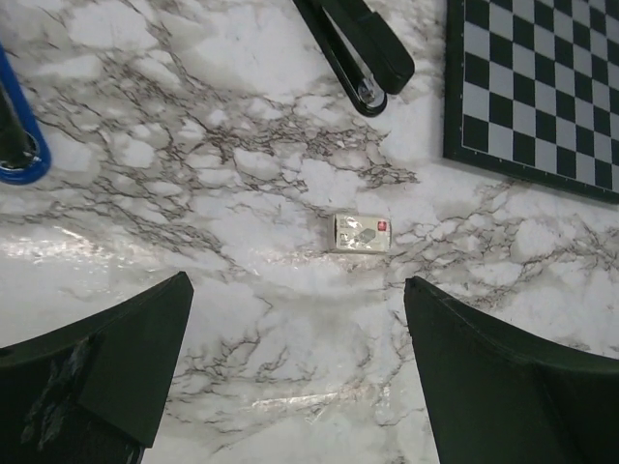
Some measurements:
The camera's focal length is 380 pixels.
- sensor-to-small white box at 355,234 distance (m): 0.325
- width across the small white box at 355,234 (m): 0.032
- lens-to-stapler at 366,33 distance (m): 0.309
